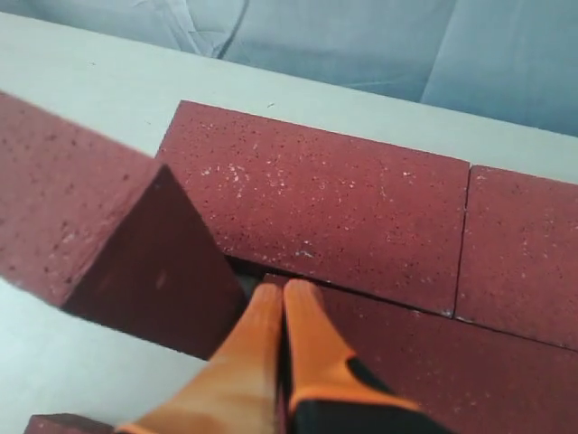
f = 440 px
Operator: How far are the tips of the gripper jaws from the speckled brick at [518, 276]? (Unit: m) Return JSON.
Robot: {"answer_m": 0.241}
